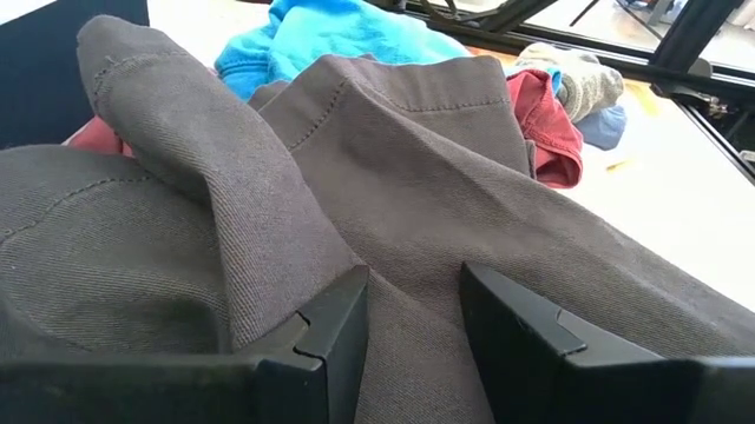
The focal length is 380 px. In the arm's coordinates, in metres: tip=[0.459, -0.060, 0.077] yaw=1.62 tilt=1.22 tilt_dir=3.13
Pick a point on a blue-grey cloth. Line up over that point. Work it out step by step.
Blue-grey cloth: at (602, 127)
Spot straight below the gripper: (415, 281)
Gap right in the picture: about 0.174 m
Gap up in the picture: about 0.207 m
Picture right, in the arm's axes = (cos(yaw), sin(yaw)) = (cos(1.62), sin(1.62)) = (-0.049, 0.999)
Picture up, in the arm's axes = (-sin(yaw), cos(yaw)) = (-0.999, -0.049)
Move = gap right * picture right + gap up * picture up = 0.174 * (-0.049, 0.999) + 0.207 * (-0.999, -0.049) = (-0.215, 0.164) m
Goal = tip + move = (0.459, -0.060) + (-0.215, 0.164) = (0.244, 0.104) m
Distance to move = sqrt((-0.215)^2 + 0.164^2) = 0.270 m
Lined up before moving (within 0.02 m)? 0.270 >= 0.02, so no
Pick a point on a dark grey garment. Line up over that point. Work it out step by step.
Dark grey garment: at (171, 247)
Spot straight below the gripper: (415, 281)
Gap right in the picture: about -0.068 m
Gap up in the picture: about 0.001 m
Picture right, in the arm's axes = (cos(yaw), sin(yaw)) = (cos(1.62), sin(1.62)) = (-0.049, 0.999)
Picture up, in the arm's axes = (-sin(yaw), cos(yaw)) = (-0.999, -0.049)
Move = gap right * picture right + gap up * picture up = -0.068 * (-0.049, 0.999) + 0.001 * (-0.999, -0.049) = (0.002, -0.068) m
Goal = tip + move = (0.459, -0.060) + (0.002, -0.068) = (0.461, -0.128) m
Distance to move = sqrt(0.002^2 + (-0.068)^2) = 0.068 m
Lined up before moving (within 0.02 m)? 0.068 >= 0.02, so no
